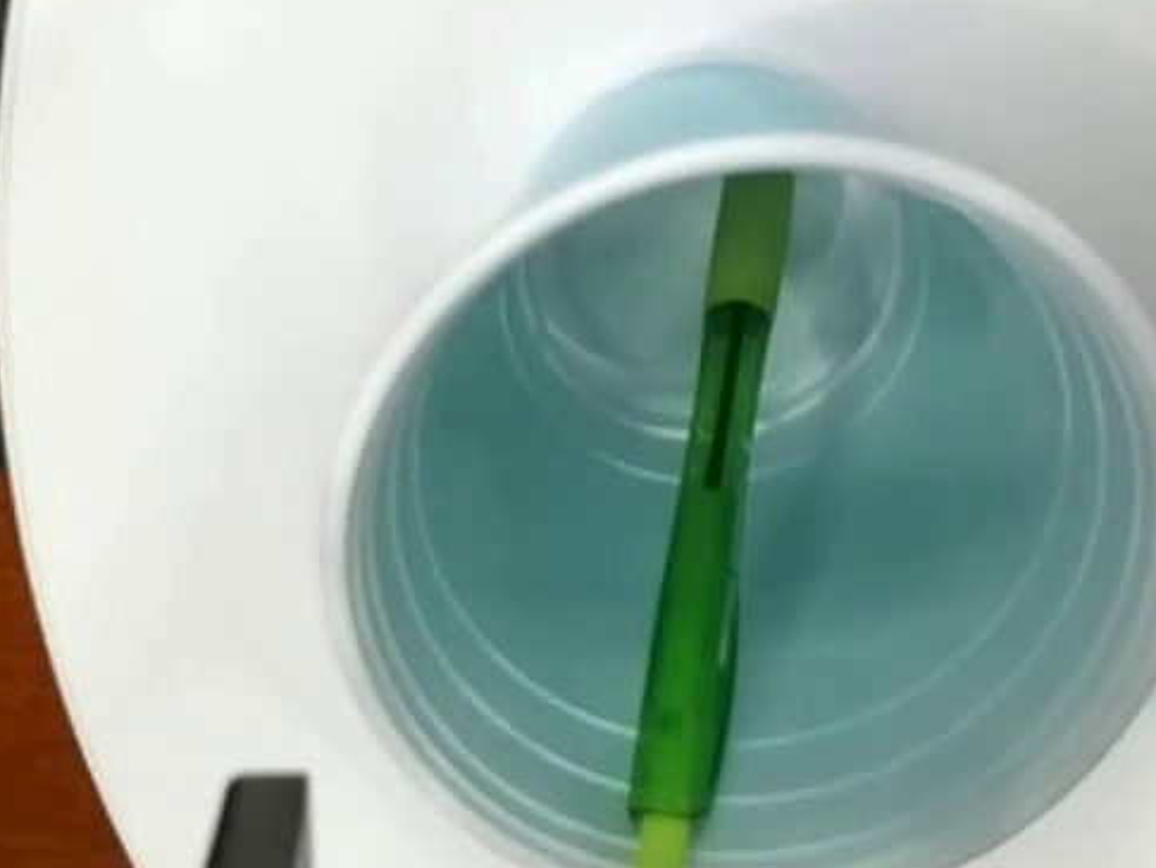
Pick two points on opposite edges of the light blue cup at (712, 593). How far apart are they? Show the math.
True span ≈ 9.5 cm
Edges: (510, 851), (1023, 198)
Apparent span = √((1023 - 510)² + (851 - 198)²) = 830 px
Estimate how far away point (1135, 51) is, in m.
0.267
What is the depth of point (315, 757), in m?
0.346
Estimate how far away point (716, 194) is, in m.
0.275
